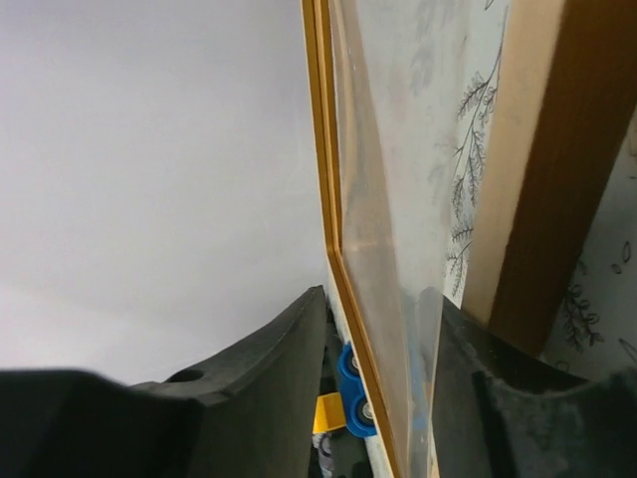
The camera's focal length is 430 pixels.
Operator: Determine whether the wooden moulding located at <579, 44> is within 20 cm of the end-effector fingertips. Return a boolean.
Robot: True
